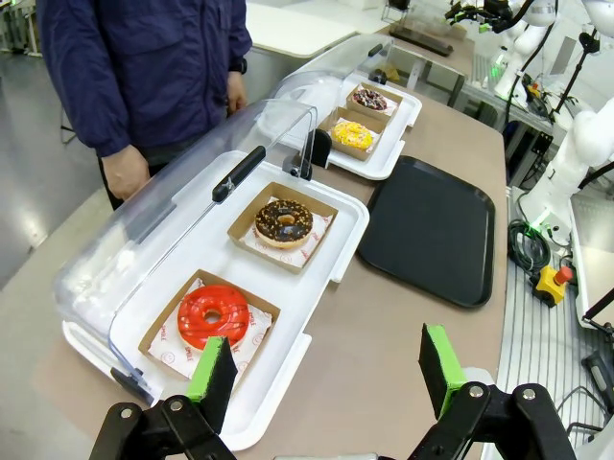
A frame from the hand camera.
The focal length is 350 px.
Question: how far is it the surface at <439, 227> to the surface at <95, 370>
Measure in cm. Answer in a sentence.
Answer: The real-world distance between the surface at <439, 227> and the surface at <95, 370> is approximately 63.2 cm.

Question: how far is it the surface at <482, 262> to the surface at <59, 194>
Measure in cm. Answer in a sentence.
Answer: The real-world distance between the surface at <482, 262> and the surface at <59, 194> is approximately 199.4 cm.

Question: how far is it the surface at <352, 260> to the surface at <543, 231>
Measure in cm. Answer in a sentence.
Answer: The real-world distance between the surface at <352, 260> and the surface at <543, 231> is approximately 78.8 cm.

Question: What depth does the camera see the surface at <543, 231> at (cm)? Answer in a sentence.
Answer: From the lens, the surface at <543, 231> is about 94.0 cm away.

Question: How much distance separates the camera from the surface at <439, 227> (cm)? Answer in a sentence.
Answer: The range from the camera to the surface at <439, 227> is 64.3 cm.

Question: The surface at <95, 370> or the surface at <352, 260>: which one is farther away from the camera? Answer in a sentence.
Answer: Out of the surface at <95, 370> and the surface at <352, 260>, the one further from the camera is the surface at <352, 260>.

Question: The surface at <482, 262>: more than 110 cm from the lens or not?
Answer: no

